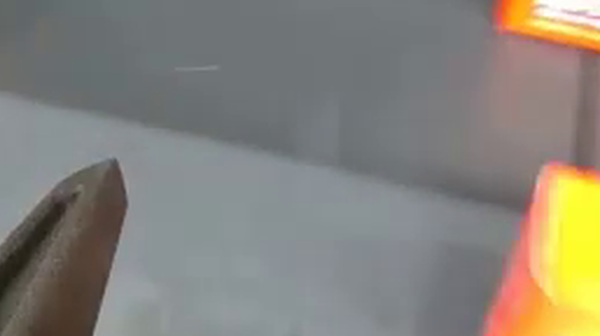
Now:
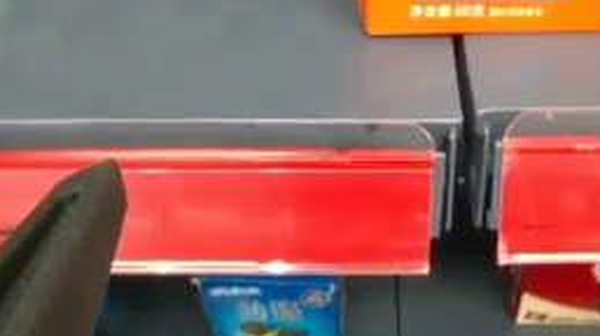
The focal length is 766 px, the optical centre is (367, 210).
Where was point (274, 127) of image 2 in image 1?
out of view
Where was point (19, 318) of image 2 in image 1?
on the gripper
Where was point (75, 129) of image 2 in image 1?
out of view
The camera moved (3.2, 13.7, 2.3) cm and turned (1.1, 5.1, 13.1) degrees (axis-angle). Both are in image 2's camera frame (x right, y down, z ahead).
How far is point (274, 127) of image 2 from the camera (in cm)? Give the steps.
Match in image 1: out of view, so can't triangulate
Depth by eye ≈ 23.3 cm
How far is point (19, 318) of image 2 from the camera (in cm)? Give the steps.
Match in image 1: it moves with the camera, so can't triangulate
Depth by eye ≈ 8.7 cm
